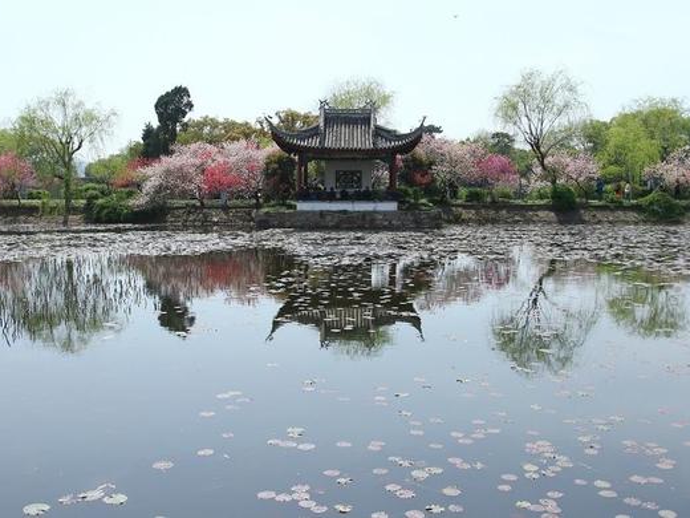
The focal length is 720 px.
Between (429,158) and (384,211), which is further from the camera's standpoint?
(429,158)

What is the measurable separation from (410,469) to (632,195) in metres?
47.5

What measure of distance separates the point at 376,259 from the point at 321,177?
24.0 m

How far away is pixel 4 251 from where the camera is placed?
75.0ft

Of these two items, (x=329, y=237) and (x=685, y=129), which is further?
(x=685, y=129)

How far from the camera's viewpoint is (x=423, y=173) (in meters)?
43.6

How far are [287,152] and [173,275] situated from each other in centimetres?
2341

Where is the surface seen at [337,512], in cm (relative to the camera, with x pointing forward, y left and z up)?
(474, 5, -166)

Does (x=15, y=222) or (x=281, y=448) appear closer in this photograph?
(x=281, y=448)

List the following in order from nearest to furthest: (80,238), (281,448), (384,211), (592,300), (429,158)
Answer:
(281,448), (592,300), (80,238), (384,211), (429,158)

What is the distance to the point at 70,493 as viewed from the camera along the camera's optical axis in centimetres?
506

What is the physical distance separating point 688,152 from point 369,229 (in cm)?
3222

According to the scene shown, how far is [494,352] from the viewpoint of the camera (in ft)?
30.3

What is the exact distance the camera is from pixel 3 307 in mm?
12435

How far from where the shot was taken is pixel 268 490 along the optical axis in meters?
5.07

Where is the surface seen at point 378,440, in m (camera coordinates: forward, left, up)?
(6.05, -0.28, -1.52)

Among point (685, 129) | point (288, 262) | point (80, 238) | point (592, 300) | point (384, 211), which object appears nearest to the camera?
point (592, 300)

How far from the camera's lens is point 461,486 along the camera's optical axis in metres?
5.13

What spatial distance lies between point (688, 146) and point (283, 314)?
49825mm

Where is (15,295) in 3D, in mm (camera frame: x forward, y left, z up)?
(13743, 6327, -700)

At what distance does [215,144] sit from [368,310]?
49.7 metres

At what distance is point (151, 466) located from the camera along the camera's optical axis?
552 cm

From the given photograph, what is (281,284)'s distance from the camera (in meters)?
15.5
